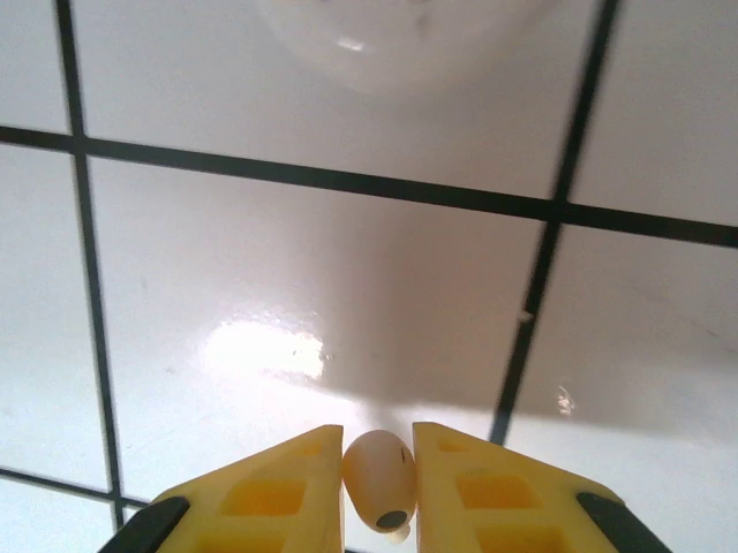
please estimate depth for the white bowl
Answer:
0.081 metres or so.
